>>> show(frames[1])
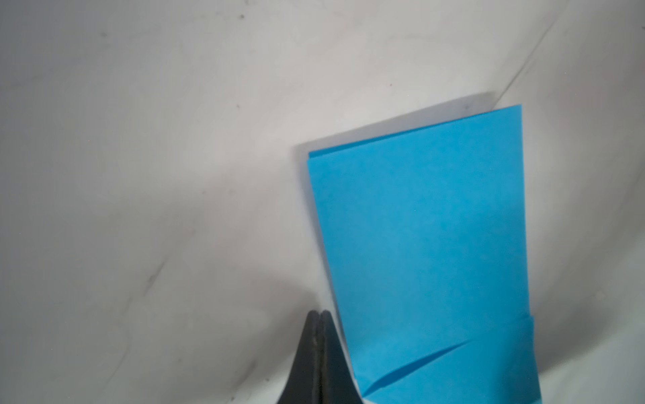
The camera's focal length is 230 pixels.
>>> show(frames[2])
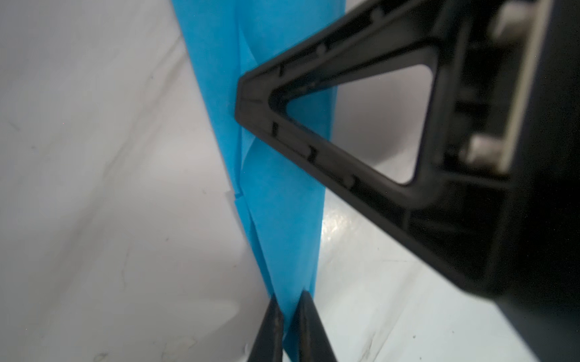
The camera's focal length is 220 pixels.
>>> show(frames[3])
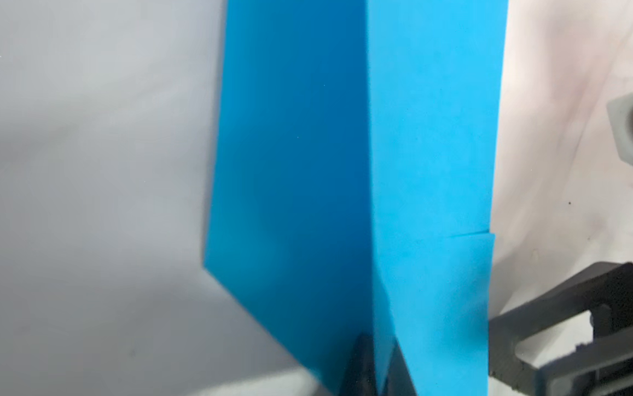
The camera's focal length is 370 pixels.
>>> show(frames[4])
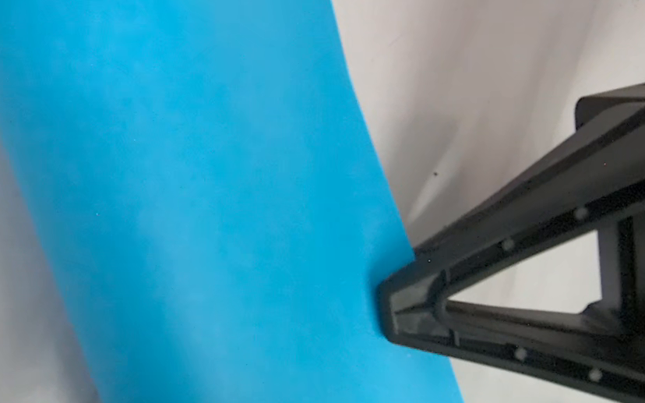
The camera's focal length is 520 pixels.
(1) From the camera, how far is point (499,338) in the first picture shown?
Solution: Maybe 11.9 cm.
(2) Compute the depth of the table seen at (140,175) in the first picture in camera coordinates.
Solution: About 8.0 cm.
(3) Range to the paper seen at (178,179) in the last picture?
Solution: It's about 8.6 cm away.
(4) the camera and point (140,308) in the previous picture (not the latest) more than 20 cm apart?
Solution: nope
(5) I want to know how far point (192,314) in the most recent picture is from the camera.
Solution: It's about 8.9 cm away.
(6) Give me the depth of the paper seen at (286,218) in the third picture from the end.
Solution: About 9.5 cm from the camera.
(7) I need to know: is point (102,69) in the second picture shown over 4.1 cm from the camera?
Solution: yep
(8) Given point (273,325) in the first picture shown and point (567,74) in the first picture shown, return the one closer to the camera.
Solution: Point (273,325) in the first picture shown is the nearer one.
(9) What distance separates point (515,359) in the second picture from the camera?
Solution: About 16.4 cm.
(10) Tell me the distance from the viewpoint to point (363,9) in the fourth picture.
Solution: Point (363,9) in the fourth picture sits about 13.7 cm away.
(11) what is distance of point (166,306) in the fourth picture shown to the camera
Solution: Around 8.6 cm.
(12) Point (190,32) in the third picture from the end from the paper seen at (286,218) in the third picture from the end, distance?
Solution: Roughly 7.2 cm in a straight line.
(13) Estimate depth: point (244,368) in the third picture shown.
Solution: I'd say 8.3 cm.
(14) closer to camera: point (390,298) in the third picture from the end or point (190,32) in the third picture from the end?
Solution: Point (190,32) in the third picture from the end is closer.
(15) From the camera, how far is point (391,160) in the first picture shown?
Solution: It's roughly 9.7 cm from the lens.
